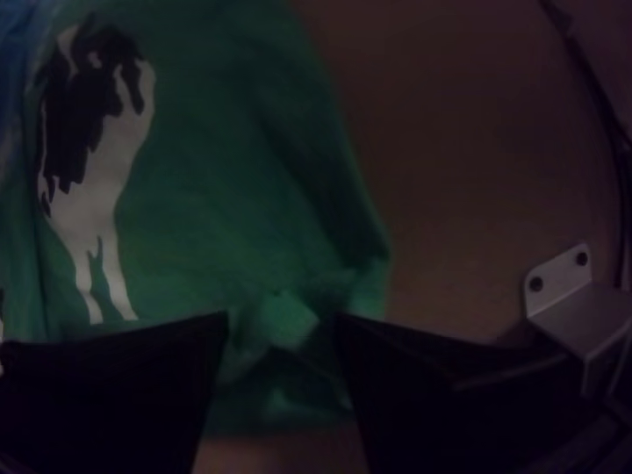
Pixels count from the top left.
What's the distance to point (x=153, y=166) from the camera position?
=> 142 millimeters
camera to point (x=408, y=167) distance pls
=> 130 millimeters
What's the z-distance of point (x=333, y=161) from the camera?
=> 131 millimeters
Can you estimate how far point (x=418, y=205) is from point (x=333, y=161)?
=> 43 millimeters
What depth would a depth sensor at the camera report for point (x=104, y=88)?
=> 134 millimeters
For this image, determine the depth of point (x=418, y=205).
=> 131 millimeters
